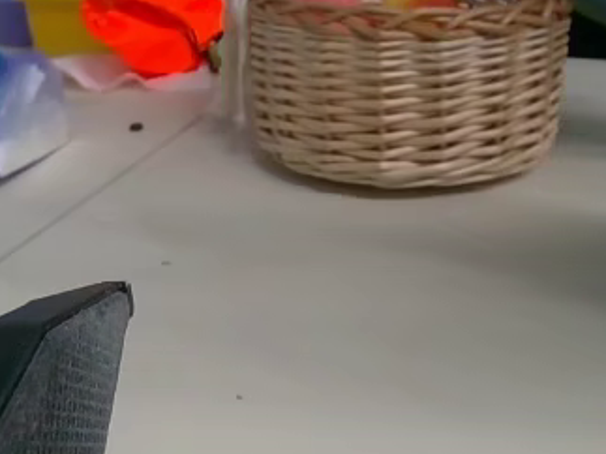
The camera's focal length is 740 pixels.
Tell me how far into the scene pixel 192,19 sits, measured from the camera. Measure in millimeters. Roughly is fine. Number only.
644
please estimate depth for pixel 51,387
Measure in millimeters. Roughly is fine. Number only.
75
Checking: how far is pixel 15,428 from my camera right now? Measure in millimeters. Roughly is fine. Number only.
67
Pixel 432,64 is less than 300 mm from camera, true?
No.
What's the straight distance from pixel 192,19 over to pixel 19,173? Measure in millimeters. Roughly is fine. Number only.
241
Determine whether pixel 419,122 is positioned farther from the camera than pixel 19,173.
No.
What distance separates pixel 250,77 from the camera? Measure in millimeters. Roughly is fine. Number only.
453
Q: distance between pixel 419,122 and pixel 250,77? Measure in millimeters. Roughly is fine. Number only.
114
